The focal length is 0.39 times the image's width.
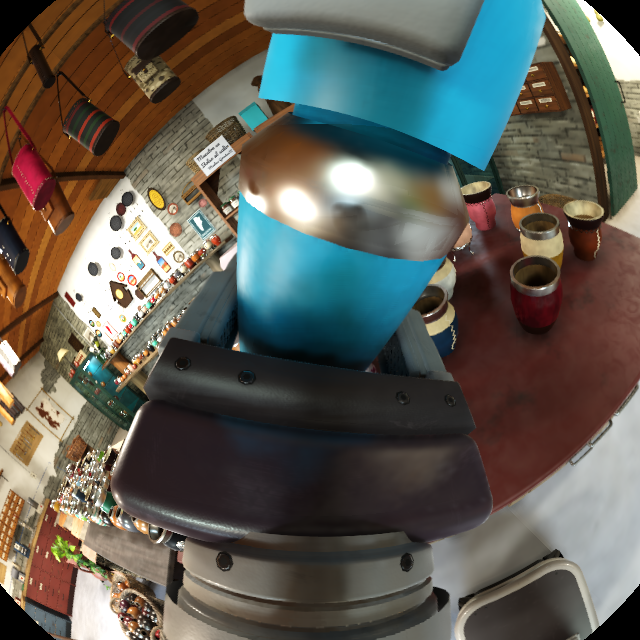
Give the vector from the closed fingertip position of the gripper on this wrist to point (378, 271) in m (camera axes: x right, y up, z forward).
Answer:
(0.017, -0.010, -0.091)

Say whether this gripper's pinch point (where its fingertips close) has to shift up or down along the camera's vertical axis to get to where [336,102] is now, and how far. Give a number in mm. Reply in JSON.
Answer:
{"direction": "up", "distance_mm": 20}

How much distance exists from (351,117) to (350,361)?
0.083 m

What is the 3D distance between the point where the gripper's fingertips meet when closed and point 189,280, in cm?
313.2

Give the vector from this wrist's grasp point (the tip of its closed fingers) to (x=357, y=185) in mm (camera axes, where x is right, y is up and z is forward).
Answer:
(10, 6, -105)

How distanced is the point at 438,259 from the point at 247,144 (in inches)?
2.60

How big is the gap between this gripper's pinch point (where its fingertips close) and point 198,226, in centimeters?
288.4

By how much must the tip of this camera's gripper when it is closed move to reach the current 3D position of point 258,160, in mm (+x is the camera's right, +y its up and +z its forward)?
(-13, 17, -100)

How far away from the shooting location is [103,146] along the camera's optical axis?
59.8cm

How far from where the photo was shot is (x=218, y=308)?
0.306ft

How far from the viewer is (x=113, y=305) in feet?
9.124

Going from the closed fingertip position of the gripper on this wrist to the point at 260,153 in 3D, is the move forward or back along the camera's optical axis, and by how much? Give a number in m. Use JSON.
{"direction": "back", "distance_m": 0.100}

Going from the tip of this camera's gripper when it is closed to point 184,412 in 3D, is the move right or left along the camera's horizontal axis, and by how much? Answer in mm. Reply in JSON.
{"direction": "left", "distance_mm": 28}

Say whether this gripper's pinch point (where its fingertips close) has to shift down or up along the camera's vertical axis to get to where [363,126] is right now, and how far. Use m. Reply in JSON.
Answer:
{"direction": "up", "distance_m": 0.023}

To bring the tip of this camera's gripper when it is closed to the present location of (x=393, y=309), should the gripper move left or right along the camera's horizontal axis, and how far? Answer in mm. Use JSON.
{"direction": "right", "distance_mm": 26}

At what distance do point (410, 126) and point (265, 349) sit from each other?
90 millimetres

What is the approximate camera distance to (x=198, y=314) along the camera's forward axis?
86 mm

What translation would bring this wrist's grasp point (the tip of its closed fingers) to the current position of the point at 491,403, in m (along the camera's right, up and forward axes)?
(0.262, -0.149, 0.151)

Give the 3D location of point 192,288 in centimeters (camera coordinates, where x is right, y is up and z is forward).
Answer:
(-160.3, 39.6, 285.0)

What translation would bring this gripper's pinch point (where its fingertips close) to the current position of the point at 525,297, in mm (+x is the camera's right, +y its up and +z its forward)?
(314, 12, 137)
